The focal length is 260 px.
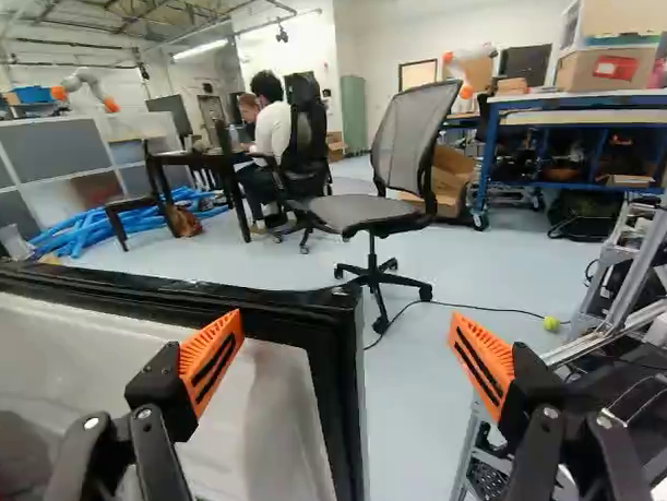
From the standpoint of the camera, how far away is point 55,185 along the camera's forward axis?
272.0cm

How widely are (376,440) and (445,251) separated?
1.458 meters

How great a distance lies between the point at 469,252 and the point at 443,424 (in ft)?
4.426

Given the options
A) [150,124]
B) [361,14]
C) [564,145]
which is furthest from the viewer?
[361,14]

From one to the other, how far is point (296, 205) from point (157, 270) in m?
1.194

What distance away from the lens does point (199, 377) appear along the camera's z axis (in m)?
0.128

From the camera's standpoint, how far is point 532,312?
125.5 centimetres

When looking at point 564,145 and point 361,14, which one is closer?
point 564,145

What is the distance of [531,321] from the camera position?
3.945ft

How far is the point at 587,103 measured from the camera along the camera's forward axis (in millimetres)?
1574

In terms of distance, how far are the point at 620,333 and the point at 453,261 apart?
142.8cm

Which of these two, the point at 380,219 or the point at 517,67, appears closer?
the point at 380,219

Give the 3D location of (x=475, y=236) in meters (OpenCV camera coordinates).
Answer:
(1.184, -0.117, 2.120)

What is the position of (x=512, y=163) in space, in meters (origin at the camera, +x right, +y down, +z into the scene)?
(1.491, -0.726, 2.119)

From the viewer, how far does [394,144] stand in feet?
4.330

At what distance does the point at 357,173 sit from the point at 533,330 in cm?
459.1

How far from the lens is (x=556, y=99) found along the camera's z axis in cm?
165.4

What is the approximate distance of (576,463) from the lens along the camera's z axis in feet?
0.307

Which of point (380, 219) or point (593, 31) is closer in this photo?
point (380, 219)

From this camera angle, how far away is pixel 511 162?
2.136 m

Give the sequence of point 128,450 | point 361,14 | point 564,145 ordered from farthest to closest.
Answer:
point 361,14 → point 564,145 → point 128,450

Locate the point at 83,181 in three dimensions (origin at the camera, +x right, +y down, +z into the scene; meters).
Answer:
(-2.687, -0.737, 2.911)

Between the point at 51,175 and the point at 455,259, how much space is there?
3870 millimetres
